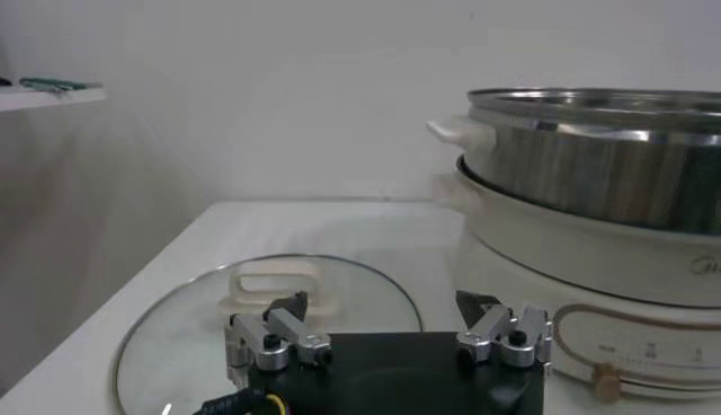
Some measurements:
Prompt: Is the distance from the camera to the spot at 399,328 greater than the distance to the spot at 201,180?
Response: No

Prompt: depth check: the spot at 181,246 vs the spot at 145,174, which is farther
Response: spot at 145,174

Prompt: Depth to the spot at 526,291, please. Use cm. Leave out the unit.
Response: 31

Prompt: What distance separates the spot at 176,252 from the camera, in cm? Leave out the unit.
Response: 52

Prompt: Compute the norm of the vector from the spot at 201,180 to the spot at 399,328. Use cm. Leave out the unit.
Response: 51

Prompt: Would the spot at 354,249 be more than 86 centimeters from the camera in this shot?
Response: No

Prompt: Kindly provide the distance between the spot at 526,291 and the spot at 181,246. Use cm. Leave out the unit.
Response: 46

